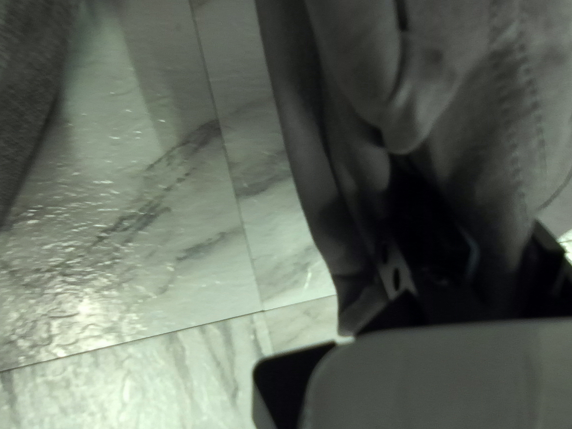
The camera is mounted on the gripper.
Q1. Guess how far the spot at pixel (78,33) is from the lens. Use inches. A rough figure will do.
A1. About 9 inches from the camera.

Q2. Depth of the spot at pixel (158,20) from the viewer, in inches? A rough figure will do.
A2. Around 9 inches.

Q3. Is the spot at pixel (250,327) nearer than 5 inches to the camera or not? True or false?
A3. false

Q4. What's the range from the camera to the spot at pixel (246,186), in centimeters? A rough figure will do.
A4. The depth is 23 centimeters.

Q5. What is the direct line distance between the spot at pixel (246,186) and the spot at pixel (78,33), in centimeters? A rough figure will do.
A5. ~10 centimeters

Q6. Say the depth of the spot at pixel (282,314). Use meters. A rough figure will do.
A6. Roughly 0.24 meters.

